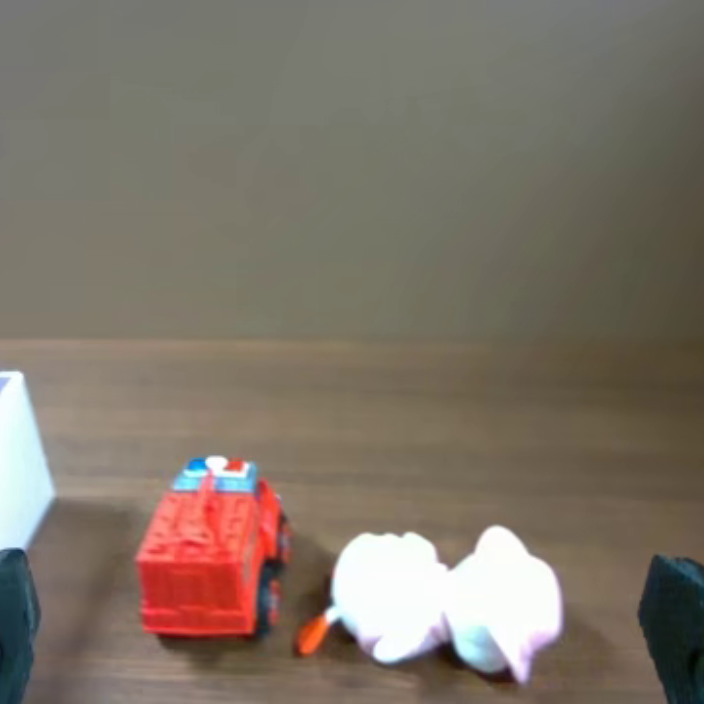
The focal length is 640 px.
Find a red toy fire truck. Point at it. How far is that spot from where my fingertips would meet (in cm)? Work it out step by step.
Where the fingertips would meet: at (354, 582), depth ~ 9.5 cm
Red toy fire truck: at (212, 558), depth ~ 27.2 cm
Ahead = object depth - fingertip depth = 27.2 - 9.5 = 17.7 cm
Right of the fingertips ~ -6.2 cm
Down from the fingertips ~ 5.5 cm
Distance = sqrt(ahead**2 + right**2 + down**2) = sqrt(17.7**2 + (-6.2)**2 + 5.5**2) = 19.5 cm
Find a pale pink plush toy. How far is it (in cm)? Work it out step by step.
Pixel: (411, 605)
Opposite edges: (333, 581), (560, 610)
Size in pixels = sqrt((560 - 333)**2 + (610 - 581)**2) = 229 px
Physical size ~ 10.5 cm
Depth = focal length * physical size / size in pixels = 640 * 10.5 / 229 = 29.3 cm
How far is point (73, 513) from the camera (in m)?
0.400
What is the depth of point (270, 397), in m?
0.535
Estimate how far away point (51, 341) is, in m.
0.643
